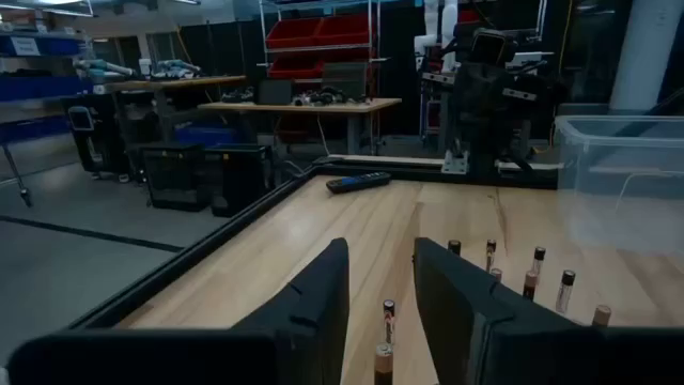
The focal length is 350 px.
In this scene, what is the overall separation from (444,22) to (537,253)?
2.328m

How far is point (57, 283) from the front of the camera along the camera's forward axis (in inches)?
74.89

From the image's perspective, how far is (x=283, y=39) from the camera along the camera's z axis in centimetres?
354.6

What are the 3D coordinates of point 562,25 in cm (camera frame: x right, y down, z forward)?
(224.6, -175.0, 351.6)

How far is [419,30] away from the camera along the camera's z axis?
3449 mm

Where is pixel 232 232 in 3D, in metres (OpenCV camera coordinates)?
(-0.172, 0.057, 0.532)

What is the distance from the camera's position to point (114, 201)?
3085mm

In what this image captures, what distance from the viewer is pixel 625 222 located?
0.436m

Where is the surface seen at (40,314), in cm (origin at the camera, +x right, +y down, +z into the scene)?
(-146.7, 57.6, 165.2)

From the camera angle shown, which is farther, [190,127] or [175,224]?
[190,127]

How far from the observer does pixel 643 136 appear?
531 mm

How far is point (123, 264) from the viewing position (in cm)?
205.6

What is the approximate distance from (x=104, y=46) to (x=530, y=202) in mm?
6009

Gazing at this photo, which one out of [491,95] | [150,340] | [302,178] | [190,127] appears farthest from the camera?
[190,127]

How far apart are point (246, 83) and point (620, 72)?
14.526 ft

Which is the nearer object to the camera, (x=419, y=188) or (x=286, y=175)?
(x=419, y=188)

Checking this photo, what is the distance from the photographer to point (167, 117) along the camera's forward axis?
10.801ft

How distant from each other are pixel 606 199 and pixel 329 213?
1.296 ft

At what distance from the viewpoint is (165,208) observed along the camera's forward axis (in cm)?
287.9

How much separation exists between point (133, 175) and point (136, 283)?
12.214 ft

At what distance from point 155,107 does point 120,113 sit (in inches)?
12.69

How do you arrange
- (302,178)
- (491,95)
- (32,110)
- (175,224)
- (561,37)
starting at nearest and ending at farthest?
(491,95) → (302,178) → (175,224) → (561,37) → (32,110)

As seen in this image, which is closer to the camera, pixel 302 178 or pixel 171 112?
pixel 302 178
